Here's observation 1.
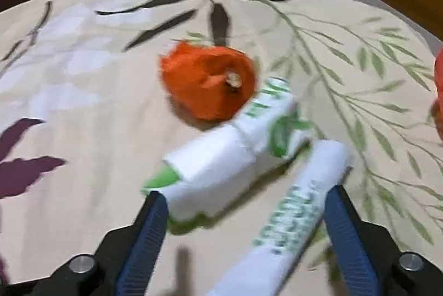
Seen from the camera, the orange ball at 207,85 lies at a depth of 6.6 inches.
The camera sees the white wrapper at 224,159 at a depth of 5.5 inches.
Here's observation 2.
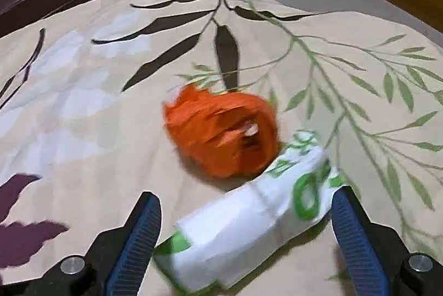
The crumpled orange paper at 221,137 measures 2.1 inches across.
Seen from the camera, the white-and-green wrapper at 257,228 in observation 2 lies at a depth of 4.7 inches.
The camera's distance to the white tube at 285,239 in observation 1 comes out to 5.2 inches.
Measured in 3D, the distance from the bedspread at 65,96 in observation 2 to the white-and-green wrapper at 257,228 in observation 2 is 7.1 inches.
